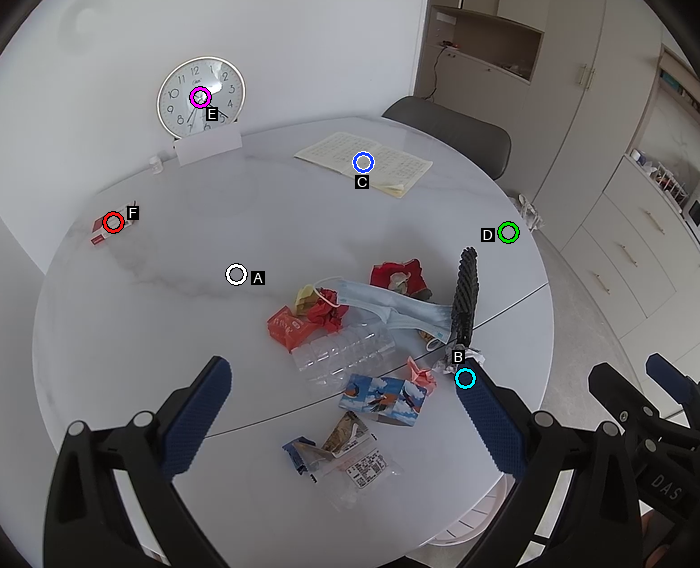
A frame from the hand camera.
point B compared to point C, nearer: Point B
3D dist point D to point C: 38.5 centimeters
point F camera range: 47.5 centimeters
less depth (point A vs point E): Point A
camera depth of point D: 54.4 centimeters
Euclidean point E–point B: 83.7 centimeters
